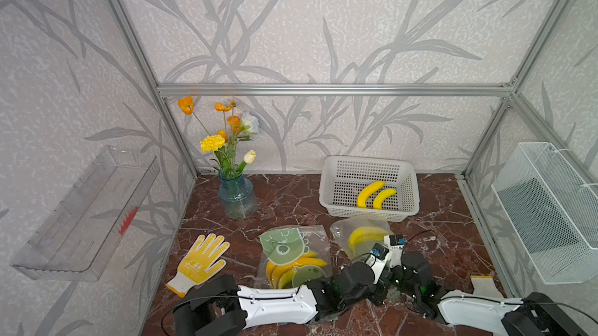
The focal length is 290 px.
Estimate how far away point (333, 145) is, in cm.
117.2
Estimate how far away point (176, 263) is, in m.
0.963
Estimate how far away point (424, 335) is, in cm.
82.1
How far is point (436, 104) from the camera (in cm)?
103.7
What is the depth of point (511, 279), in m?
0.973
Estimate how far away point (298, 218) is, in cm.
108.6
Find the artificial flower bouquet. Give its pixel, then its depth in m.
(223, 144), 0.879 m
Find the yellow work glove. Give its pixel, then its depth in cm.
(203, 261), 95.8 cm
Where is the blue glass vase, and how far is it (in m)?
(237, 196), 1.003 m
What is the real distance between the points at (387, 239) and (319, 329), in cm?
32.7
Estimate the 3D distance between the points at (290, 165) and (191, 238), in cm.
49.1
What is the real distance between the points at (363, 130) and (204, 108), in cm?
59.6
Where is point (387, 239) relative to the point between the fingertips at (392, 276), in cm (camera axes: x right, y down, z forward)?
-0.5, -9.6, 3.5
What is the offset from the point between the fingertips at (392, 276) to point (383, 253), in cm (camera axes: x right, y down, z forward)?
-4.7, -8.3, -10.3
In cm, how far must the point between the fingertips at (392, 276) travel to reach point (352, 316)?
18.7
